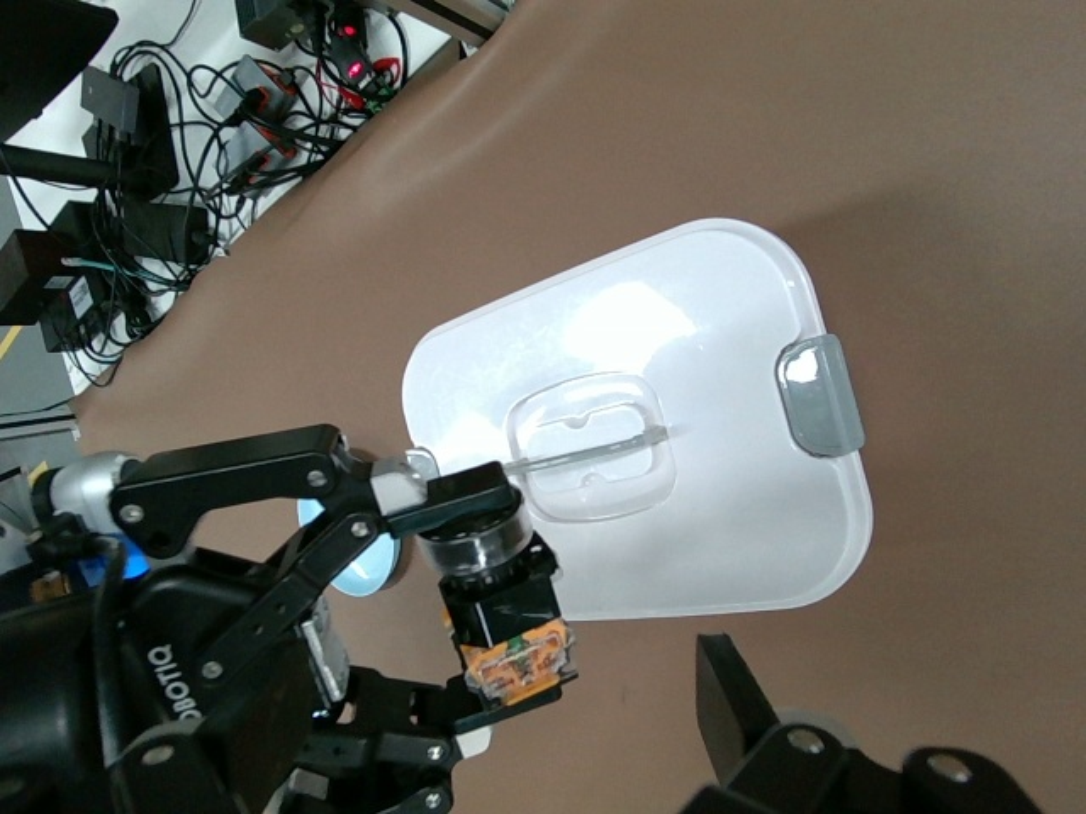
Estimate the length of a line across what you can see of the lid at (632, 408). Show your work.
Real size: about 23.9 cm
Opposite edges: (576, 269), (714, 612)
Size in the image = sqrt((714 - 576)^2 + (612 - 269)^2) = 370 px
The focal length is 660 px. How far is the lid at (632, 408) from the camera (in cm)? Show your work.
Distance from the camera = focal length * real size / size in the image = 660 * 23.9 / 370 = 42.6 cm
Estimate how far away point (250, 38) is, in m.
0.767
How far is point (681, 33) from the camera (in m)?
0.524
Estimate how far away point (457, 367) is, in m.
0.507
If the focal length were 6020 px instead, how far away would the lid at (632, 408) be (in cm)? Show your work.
Distance from the camera = focal length * real size / size in the image = 6020 * 23.9 / 370 = 388.9 cm
